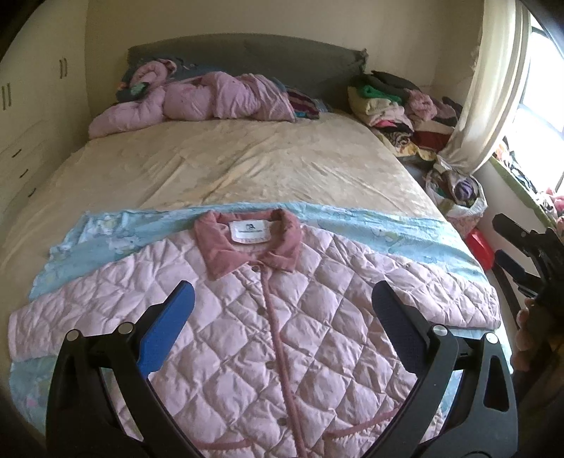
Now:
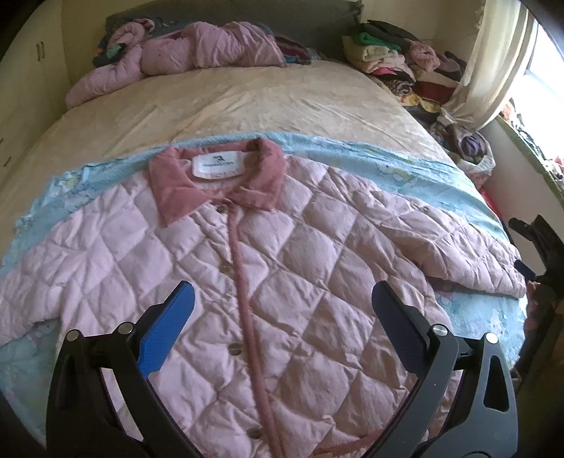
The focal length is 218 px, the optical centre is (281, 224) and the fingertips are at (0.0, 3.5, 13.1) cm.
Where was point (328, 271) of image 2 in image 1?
[331, 314]
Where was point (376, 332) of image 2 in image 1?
[364, 354]
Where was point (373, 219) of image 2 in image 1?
[365, 277]
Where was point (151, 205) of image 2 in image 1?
[199, 261]
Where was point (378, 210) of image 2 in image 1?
[369, 270]
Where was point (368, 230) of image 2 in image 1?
[361, 285]
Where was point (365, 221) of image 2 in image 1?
[359, 279]
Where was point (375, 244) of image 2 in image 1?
[365, 296]
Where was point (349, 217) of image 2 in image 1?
[347, 276]
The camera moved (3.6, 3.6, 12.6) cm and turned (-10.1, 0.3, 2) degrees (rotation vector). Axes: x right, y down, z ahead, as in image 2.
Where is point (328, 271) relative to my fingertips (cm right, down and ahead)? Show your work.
Match in image 1: (331, 314)
Lens distortion: small
With the camera's turn undone = (331, 314) rotated by (10.1, -0.3, -2) degrees = (329, 270)
Disparity in x = 329 - 328 = 1 px, too small to triangulate
Depth by eye ≈ 26.3 cm
Right of the camera ≈ 5.8 cm
Down from the camera ≈ 5.8 cm
From the fingertips = (right, down, depth) - fingertips = (5.8, 5.8, 26.3) - (0.0, 3.5, 13.1) = (5.8, 2.3, 13.2) cm
Between the fingers? no
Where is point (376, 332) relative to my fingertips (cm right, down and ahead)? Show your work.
Match in image 1: (364, 354)
Lens distortion: too large to triangulate
Depth by eye ≈ 21.0 cm
Right of the camera ≈ 10.8 cm
Down from the camera ≈ 12.3 cm
From the fingertips = (right, down, depth) - fingertips = (10.8, 12.3, 21.0) - (0.0, 3.5, 13.1) = (10.8, 8.8, 7.9) cm
Between the fingers? no
